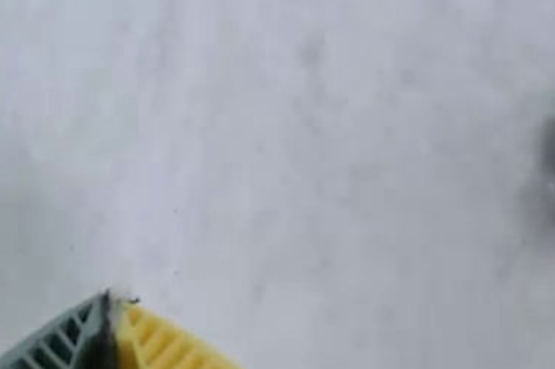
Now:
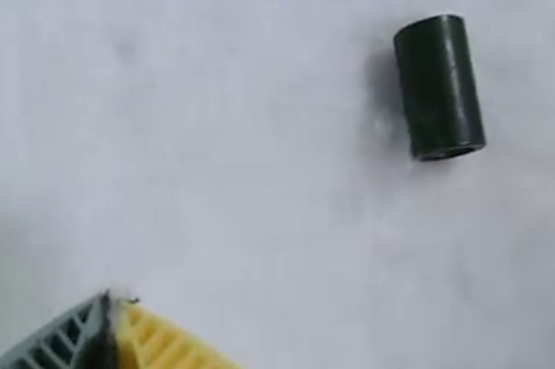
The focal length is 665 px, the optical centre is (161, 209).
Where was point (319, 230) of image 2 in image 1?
[470, 279]
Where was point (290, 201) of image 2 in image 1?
[445, 244]
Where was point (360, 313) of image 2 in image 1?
out of view
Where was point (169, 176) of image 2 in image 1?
[326, 193]
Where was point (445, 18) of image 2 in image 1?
out of view
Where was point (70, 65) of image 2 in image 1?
[247, 65]
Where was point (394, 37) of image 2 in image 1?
out of view
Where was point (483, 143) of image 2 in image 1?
out of view
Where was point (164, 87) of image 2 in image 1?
[338, 106]
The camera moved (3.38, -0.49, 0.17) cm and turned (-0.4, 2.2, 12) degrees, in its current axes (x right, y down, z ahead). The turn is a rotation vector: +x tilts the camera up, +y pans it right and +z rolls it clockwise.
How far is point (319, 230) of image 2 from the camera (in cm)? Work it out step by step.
Match in image 1: (470, 279)
Lens distortion: small
Without the rotation = (470, 279) rotated by (0.4, -2.2, -12) degrees = (447, 211)
Disparity in x = 447 − 319 = 128 px
Pixels from centre = 447 − 161 = 286 px
Depth = (focal length × move right − pixels from centre × move ahead) ÷ disparity = (665 × 3.38 − 286 × 0.17) ÷ 128 = (2247.7 − 48.62) ÷ 128 = 2199.08 ÷ 128 = 17.2 cm
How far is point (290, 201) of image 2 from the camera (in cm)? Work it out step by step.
Match in image 1: (445, 244)
Lens distortion: small
Without the rotation = (445, 244) rotated by (0.4, -2.2, -12) degrees = (416, 183)
Disparity in x = 416 − 290 = 126 px
Pixels from centre = 416 − 161 = 255 px
Depth = (focal length × move right − pixels from centre × move ahead) ÷ disparity = (665 × 3.38 − 255 × 0.17) ÷ 126 = (2247.7 − 43.35) ÷ 126 = 2204.35 ÷ 126 = 17.5 cm
